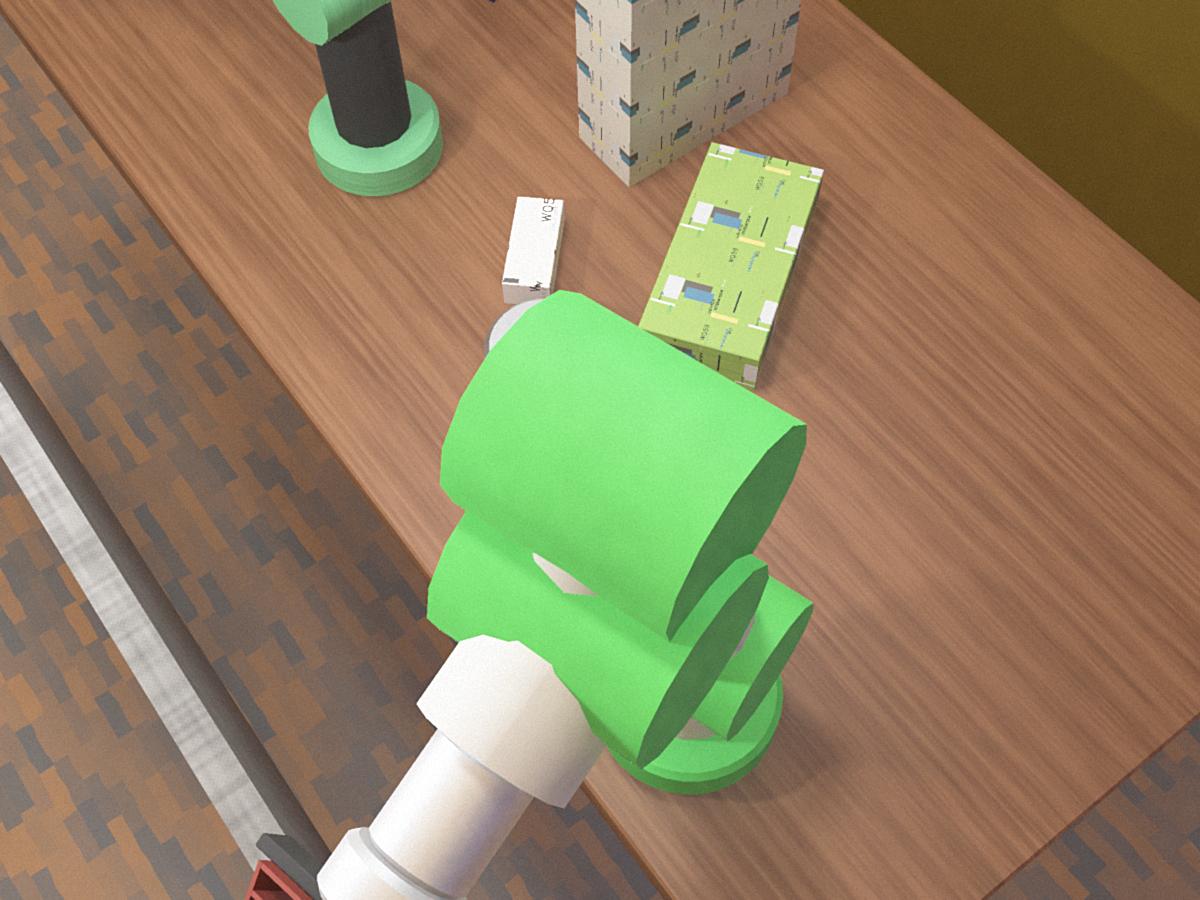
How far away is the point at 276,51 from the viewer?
1164 millimetres

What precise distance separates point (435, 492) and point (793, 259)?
0.308 metres

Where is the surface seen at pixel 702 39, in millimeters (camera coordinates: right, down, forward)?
(75, -299, 1004)

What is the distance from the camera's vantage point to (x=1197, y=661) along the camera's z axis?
0.884 metres

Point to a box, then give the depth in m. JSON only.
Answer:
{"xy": [733, 260], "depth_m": 0.998}

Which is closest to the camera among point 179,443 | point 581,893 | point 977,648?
point 977,648

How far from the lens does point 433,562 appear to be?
3.032 feet

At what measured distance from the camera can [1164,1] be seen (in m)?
1.260

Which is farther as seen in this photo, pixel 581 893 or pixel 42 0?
pixel 581 893

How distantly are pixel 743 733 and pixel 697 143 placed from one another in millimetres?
498

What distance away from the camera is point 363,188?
107.2cm

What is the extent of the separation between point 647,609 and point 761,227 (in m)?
0.613

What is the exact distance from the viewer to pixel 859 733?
0.862 metres

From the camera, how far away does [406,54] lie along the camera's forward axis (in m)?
1.161

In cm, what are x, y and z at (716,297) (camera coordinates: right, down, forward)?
(8.3, -10.9, 98.2)

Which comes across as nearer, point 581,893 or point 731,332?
point 731,332

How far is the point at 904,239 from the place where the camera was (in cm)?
105.8

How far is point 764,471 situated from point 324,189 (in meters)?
0.726
